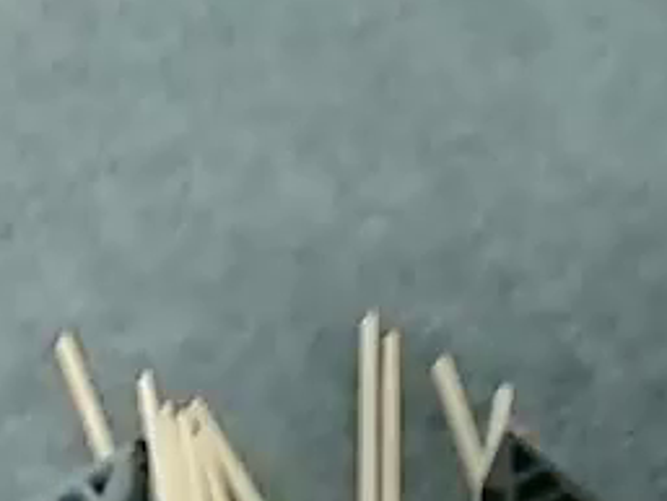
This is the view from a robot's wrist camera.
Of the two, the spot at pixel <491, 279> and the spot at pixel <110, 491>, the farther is the spot at pixel <491, 279>.
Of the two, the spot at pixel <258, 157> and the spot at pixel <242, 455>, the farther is the spot at pixel <258, 157>.
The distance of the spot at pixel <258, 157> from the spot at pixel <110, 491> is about 35.0 cm.
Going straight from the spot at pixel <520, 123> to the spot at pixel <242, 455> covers 19.1 cm.
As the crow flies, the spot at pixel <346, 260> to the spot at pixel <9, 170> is 13.2 cm.
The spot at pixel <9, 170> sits 43.4 cm from the camera.
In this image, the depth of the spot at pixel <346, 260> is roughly 44.3 cm.
